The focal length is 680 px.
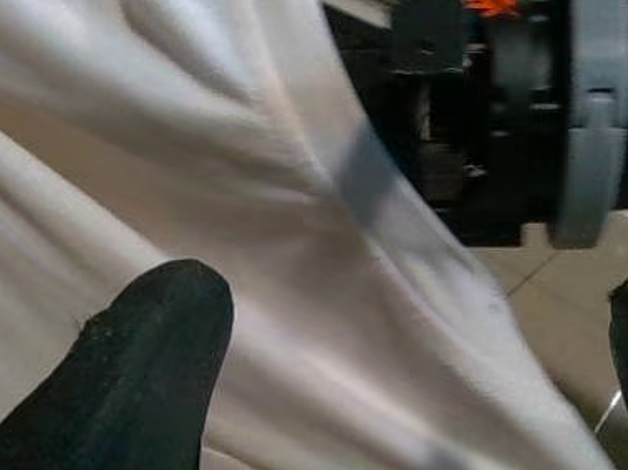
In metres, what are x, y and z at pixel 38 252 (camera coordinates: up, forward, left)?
(-0.004, 0.171, 0.067)

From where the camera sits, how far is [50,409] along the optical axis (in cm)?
6.7

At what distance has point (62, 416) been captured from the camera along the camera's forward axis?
6.6 cm

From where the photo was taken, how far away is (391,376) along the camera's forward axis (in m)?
0.16

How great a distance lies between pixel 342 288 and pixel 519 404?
4.9 centimetres

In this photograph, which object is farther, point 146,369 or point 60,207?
point 60,207

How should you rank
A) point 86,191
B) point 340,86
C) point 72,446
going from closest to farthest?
point 72,446
point 340,86
point 86,191

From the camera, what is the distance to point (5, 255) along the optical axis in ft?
0.58

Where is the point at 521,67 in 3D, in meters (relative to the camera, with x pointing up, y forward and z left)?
(0.033, 0.131, -0.041)

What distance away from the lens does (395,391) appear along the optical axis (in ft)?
0.54

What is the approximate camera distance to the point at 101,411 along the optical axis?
0.218 ft

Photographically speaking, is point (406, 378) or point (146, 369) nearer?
point (146, 369)

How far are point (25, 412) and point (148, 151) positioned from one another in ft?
0.34

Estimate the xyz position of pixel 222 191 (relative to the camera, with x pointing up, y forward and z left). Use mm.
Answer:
(10, 160, 21)

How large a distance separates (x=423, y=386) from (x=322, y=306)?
1.21 inches

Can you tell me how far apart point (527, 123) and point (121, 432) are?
100 mm

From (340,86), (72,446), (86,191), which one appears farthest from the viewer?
(86,191)

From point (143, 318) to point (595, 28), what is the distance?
99 millimetres

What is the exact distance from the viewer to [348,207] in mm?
145

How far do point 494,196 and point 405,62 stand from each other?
0.04 m

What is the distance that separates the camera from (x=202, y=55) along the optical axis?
14.7 centimetres

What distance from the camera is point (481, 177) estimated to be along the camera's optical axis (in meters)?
0.14

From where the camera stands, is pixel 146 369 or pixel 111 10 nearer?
pixel 146 369
